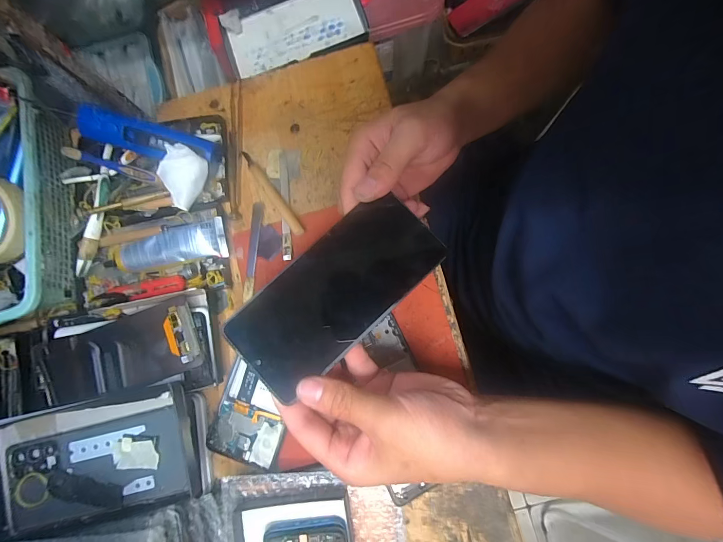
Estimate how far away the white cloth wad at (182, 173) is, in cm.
35.2
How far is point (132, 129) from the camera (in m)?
0.34
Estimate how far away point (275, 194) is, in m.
0.36
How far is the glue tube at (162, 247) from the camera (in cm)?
36.1
